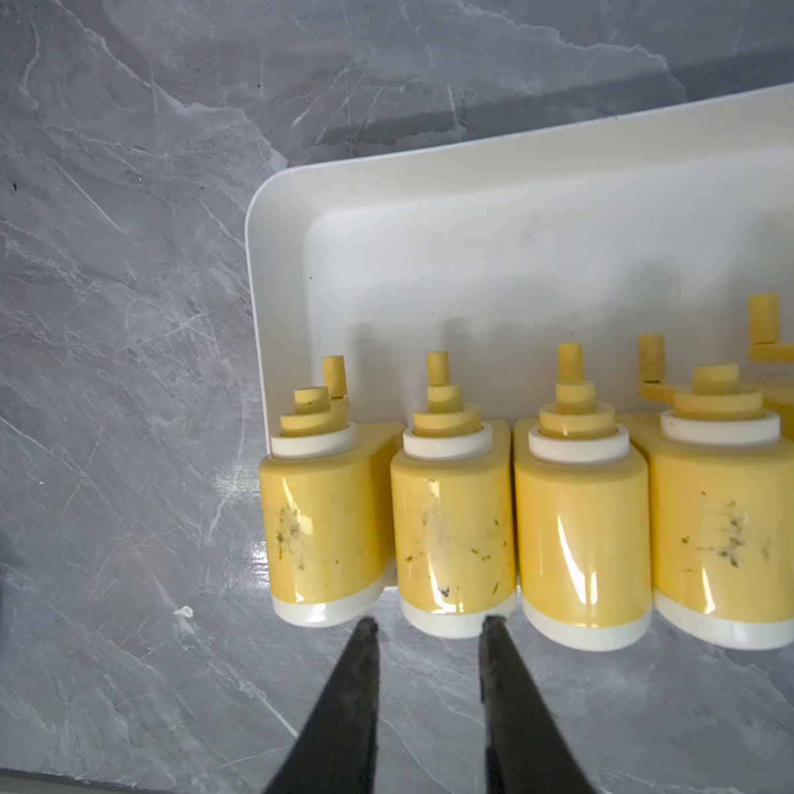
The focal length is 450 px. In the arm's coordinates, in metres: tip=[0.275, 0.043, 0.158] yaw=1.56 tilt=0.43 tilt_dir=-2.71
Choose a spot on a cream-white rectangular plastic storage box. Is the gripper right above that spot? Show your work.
Cream-white rectangular plastic storage box: pixel (565, 157)
Where the gripper would land: (466, 530)
Gap right in the picture ~ 0.035 m
Gap up in the picture ~ 0.138 m
Picture right, in the arm's axes = (cos(yaw), sin(yaw)) = (cos(1.56), sin(1.56)) = (0.011, 1.000)
Picture up, in the arm's axes = (-sin(yaw), cos(yaw)) = (-1.000, 0.011)
Move = gap right * picture right + gap up * picture up = 0.035 * (0.011, 1.000) + 0.138 * (-1.000, 0.011) = (-0.138, 0.037) m
Goal = tip + move = (0.275, 0.043) + (-0.138, 0.037) = (0.137, 0.080) m
Length of the move = sqrt((-0.138)**2 + 0.037**2) = 0.143 m
Lined up (within 0.02 m)? 0.143 >= 0.02, so no
